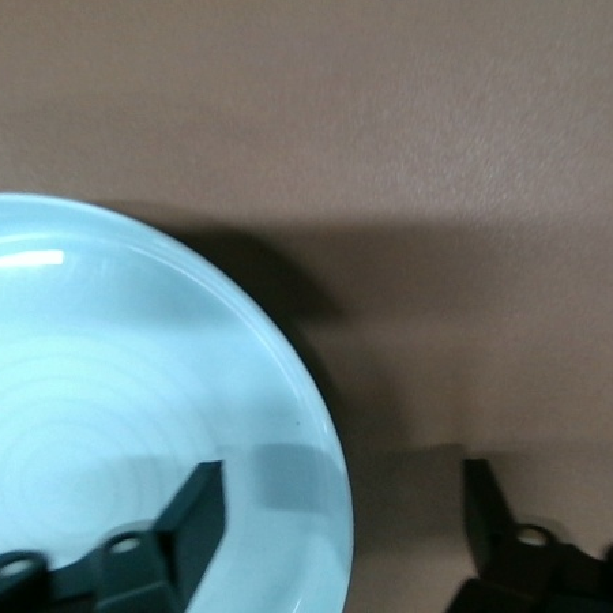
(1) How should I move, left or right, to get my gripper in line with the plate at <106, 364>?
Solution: The lateral correction needed for the plate at <106, 364> is to the left.
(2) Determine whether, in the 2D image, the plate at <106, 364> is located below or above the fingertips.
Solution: In the 2D image, the plate at <106, 364> is above the fingertips.
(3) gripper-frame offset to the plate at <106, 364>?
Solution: Using the gripper's own axes, the move from the fingertips to the plate at <106, 364> is 3.0 inches left, 1.4 inches up and 0.3 inches forward.
